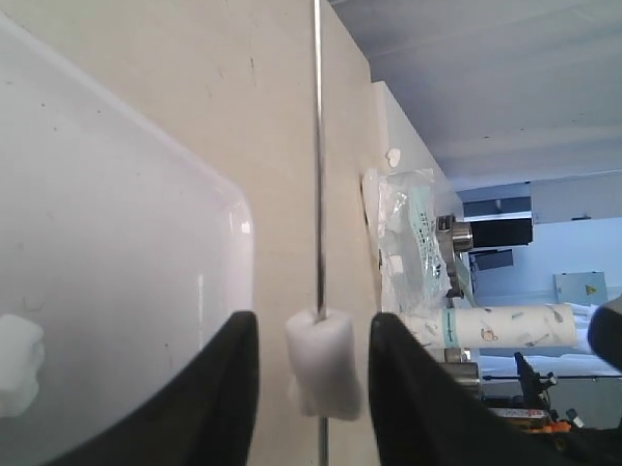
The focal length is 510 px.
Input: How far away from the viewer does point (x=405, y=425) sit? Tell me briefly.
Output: Maybe 3.7 inches.
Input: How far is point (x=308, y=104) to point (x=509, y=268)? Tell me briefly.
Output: My estimate is 167.1 inches.
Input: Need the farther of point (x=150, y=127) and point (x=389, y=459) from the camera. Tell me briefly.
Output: Farther: point (x=150, y=127)
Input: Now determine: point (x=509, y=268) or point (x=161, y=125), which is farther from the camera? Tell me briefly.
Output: Point (x=509, y=268) is farther.
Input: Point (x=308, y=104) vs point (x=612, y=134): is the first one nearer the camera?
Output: Yes
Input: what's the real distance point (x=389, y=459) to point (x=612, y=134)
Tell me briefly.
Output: Around 62.4 inches.
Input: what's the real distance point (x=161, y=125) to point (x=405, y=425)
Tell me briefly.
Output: Just about 9.2 inches.
